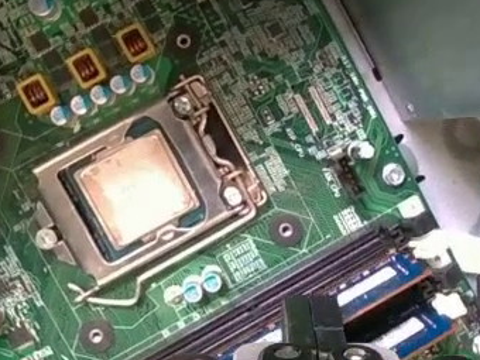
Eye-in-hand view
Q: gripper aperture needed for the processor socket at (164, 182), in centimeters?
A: 4.9 centimeters
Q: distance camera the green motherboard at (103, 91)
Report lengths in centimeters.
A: 18.4 centimeters
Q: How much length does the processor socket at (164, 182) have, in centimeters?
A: 7.1 centimeters
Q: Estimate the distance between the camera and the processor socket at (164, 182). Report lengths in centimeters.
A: 18.9 centimeters
